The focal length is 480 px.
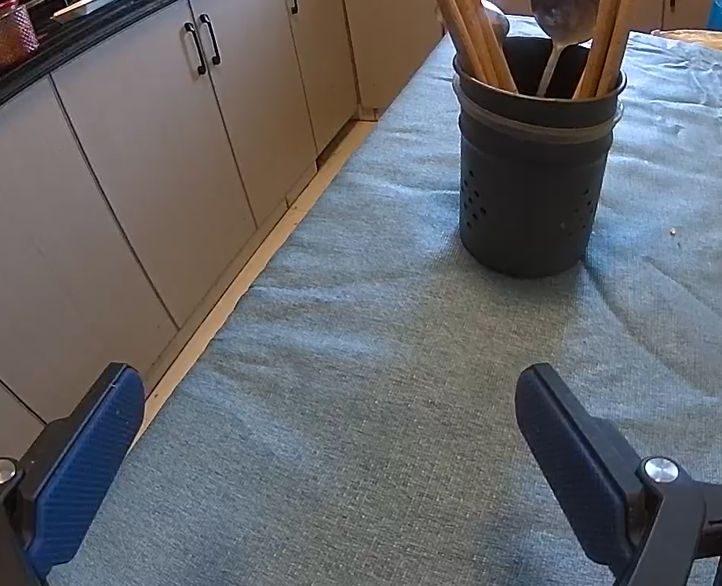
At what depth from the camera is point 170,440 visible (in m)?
0.195

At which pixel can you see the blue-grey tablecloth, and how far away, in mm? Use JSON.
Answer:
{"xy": [374, 452], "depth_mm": 186}

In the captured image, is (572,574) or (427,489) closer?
(572,574)

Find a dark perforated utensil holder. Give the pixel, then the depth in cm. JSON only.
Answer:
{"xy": [531, 177], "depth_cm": 19.6}

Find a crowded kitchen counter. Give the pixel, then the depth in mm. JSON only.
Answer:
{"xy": [38, 53], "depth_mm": 587}

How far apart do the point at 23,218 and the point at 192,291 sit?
523mm

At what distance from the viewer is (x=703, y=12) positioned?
1005 millimetres

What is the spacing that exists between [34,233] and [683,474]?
0.877 m

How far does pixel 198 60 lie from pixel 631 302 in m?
1.028

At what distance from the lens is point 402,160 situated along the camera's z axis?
1.049ft

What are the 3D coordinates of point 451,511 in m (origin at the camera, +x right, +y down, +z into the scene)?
(0.034, 0.082, 0.165)

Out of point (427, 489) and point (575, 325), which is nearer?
point (427, 489)

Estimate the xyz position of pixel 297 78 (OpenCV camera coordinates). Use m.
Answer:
(-0.190, -0.645, 1.343)

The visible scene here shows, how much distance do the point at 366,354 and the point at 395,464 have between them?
5.5 centimetres

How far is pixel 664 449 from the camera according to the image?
6.53 inches

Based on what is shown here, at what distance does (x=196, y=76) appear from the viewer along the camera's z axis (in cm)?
95.9

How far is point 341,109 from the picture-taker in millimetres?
1681

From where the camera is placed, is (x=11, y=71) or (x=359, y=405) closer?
(x=359, y=405)

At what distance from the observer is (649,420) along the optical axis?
0.579 feet

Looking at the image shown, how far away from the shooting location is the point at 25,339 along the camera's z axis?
27.93 inches
